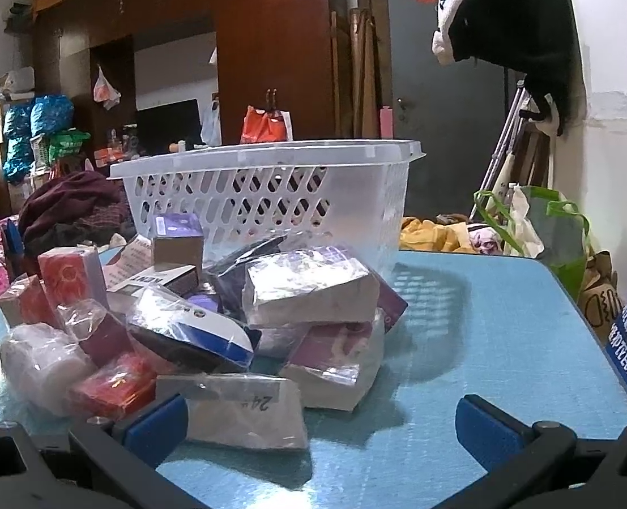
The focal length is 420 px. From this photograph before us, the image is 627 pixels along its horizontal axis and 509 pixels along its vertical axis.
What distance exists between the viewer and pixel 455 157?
102.95 inches

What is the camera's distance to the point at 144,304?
209mm

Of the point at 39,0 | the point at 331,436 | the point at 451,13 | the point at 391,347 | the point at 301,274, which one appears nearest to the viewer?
the point at 331,436

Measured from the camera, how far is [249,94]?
254.2cm

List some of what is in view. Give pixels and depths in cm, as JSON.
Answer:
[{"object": "wrapped grey packet", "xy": [243, 406], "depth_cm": 18.0}, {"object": "basket", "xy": [271, 191], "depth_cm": 31.7}, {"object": "table", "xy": [498, 345], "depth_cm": 26.4}]

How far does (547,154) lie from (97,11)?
323.6 centimetres

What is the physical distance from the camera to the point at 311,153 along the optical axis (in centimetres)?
29.1

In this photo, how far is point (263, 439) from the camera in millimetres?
175

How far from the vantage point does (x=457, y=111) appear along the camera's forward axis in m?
2.531

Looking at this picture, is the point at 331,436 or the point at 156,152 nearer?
the point at 331,436

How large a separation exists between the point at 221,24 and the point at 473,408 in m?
2.876

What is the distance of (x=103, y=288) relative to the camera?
0.909 feet

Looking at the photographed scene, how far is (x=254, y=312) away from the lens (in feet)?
0.714

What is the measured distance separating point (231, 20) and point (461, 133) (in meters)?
1.657

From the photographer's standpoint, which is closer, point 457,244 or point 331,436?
point 331,436

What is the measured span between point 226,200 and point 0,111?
3596 millimetres

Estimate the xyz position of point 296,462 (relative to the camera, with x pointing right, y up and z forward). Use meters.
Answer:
(-0.008, -0.094, 0.175)

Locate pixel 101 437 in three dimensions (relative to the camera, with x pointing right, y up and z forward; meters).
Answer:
(-0.045, -0.037, 0.074)
